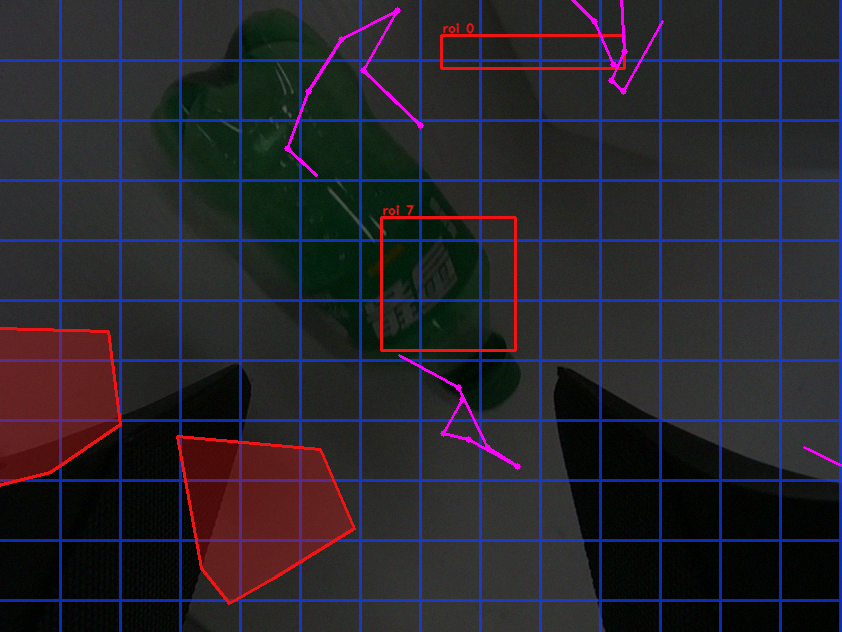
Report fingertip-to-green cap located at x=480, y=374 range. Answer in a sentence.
The gap from the gripper tips to the green cap located at x=480, y=374 is around 68 millimetres.
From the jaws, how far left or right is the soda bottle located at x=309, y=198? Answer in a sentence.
The horizontal offset in the image from the tool tip to the soda bottle located at x=309, y=198 is 26 millimetres left.
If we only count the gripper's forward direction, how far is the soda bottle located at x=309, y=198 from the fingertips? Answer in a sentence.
Along where the gripper points, the separation between its tips and the soda bottle located at x=309, y=198 is 41 millimetres.
